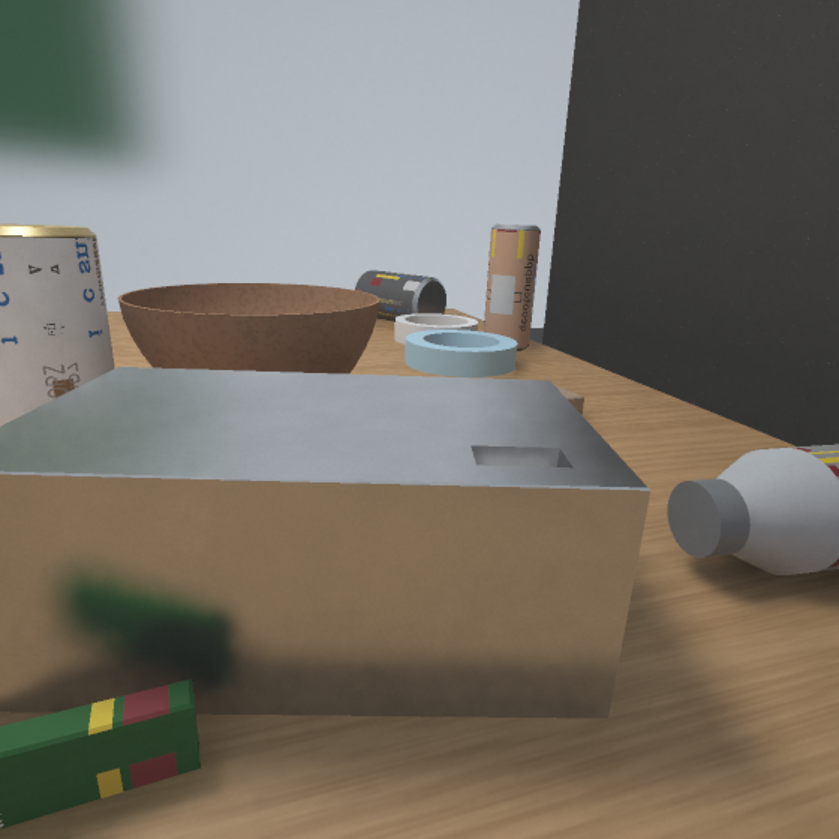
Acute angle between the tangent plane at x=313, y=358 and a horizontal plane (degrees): 67
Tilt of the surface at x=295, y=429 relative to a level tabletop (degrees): 0
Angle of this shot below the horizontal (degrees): 19
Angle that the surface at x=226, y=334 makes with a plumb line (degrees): 12
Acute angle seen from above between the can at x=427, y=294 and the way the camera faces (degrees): 48
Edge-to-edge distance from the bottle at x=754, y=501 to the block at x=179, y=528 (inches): 2
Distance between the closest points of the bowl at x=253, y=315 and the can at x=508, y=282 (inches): 9
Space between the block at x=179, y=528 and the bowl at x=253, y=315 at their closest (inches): 4
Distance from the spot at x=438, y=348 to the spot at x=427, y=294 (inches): 9
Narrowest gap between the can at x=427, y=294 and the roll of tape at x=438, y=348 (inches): 5
